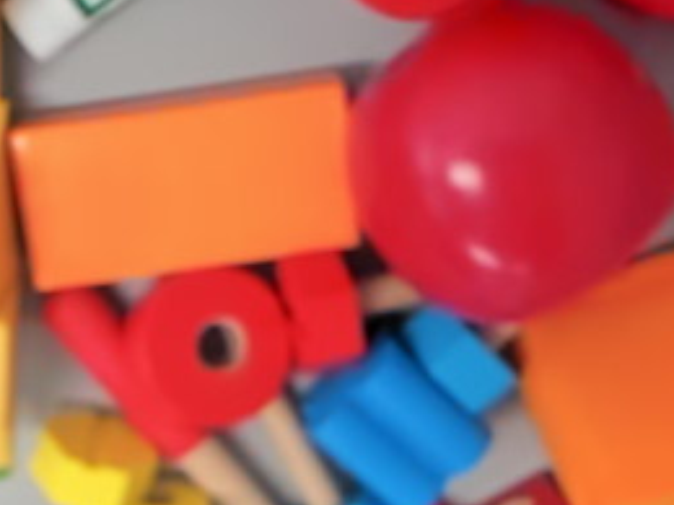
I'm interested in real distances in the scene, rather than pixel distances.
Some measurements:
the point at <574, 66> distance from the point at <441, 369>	0.089 metres
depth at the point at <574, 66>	0.320 metres
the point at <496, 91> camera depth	0.316 metres
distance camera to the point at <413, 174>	0.319 metres
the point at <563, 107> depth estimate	0.316 metres
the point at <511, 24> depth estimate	0.324 metres
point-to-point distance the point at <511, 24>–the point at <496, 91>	0.019 metres
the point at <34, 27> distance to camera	0.342 metres
